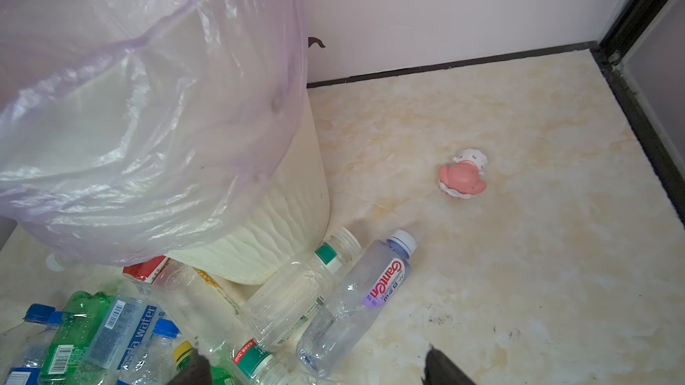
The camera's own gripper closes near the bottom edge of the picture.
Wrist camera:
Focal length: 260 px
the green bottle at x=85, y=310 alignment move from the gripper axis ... 33.3 centimetres left and 18.2 centimetres down
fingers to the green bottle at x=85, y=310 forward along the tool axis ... 20.9 centimetres
